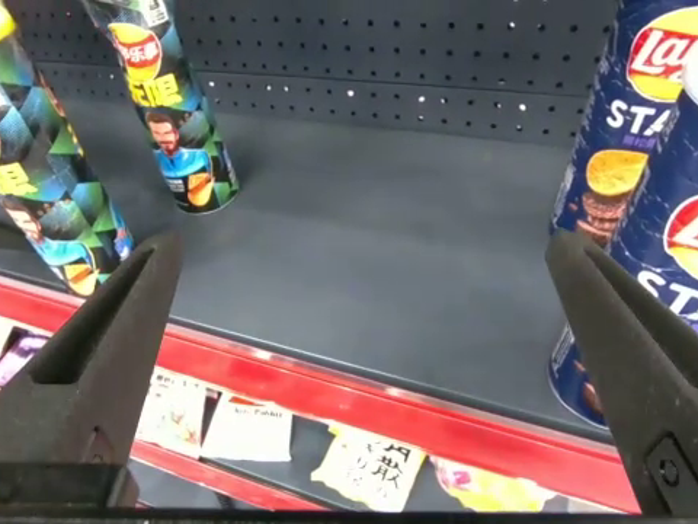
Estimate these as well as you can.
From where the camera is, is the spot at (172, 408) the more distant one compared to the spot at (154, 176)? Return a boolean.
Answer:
True
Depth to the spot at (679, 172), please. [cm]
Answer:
16.7 centimetres
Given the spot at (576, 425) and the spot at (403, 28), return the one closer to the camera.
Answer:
The spot at (576, 425)
